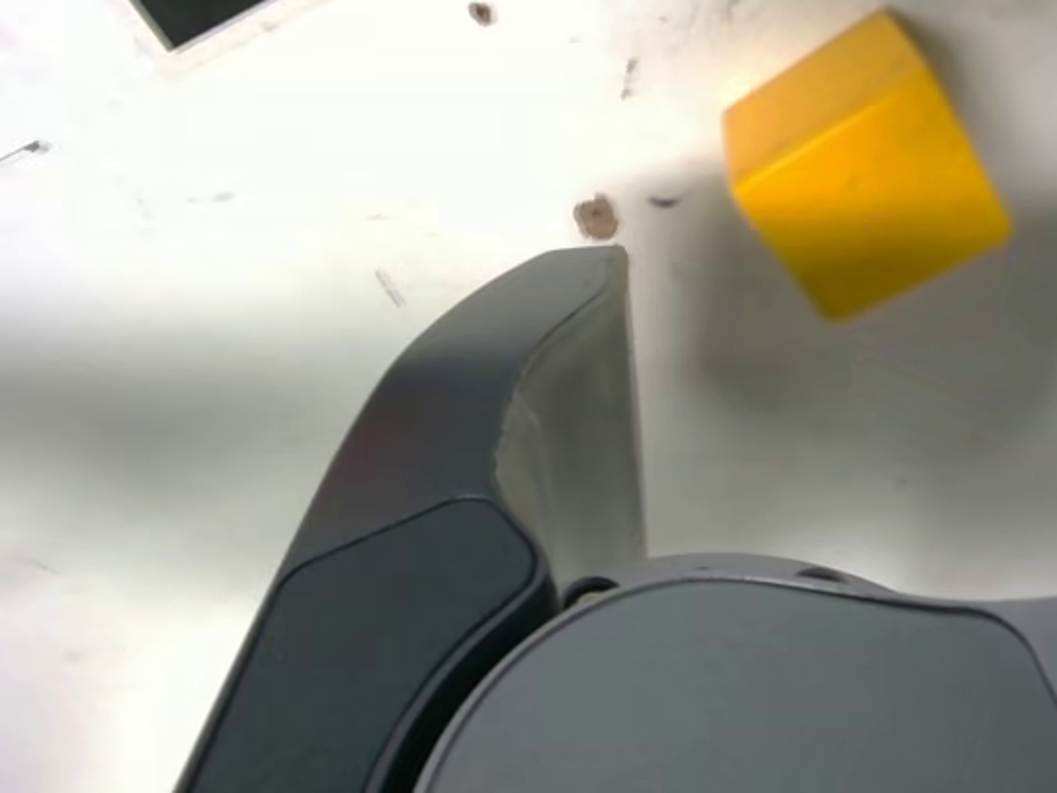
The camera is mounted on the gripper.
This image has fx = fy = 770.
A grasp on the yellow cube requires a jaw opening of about 40 millimeters.
